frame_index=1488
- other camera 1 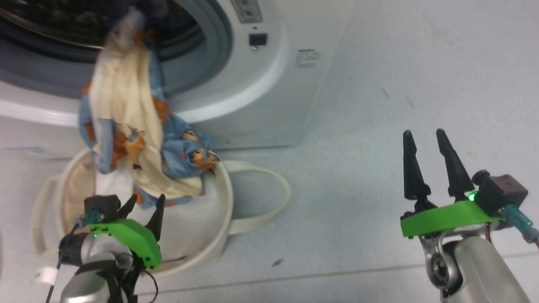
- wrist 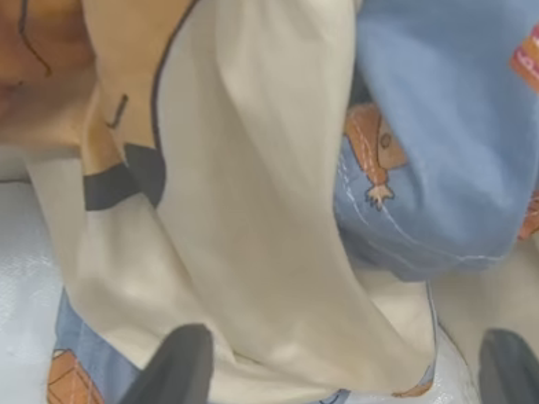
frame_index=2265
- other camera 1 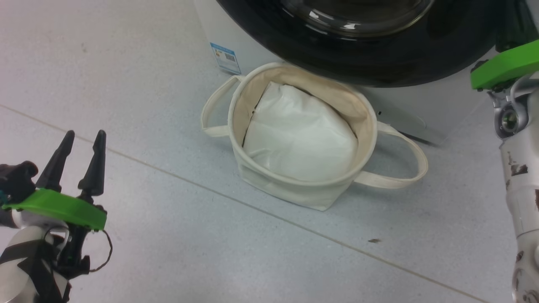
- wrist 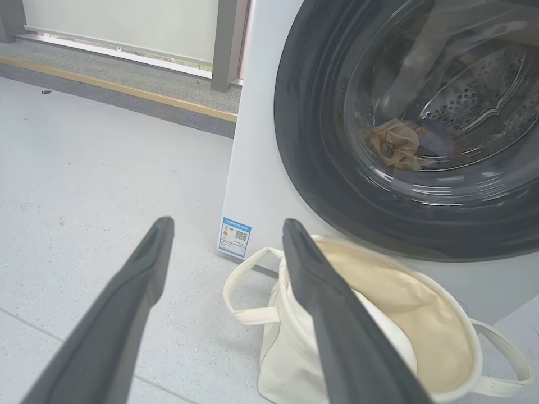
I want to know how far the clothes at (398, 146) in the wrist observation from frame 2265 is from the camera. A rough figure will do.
Around 0.55 m
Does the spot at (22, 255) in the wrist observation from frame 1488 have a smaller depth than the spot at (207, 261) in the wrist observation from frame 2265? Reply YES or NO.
YES
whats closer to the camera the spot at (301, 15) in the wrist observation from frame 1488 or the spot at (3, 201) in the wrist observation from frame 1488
The spot at (301, 15) in the wrist observation from frame 1488
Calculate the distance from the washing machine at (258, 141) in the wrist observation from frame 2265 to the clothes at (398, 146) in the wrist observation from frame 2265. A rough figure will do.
Around 0.27 m
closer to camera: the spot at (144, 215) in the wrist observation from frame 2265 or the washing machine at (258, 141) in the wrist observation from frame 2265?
The washing machine at (258, 141) in the wrist observation from frame 2265
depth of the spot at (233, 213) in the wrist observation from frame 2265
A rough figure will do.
Around 0.61 m
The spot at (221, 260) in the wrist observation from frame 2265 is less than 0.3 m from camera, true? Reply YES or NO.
NO
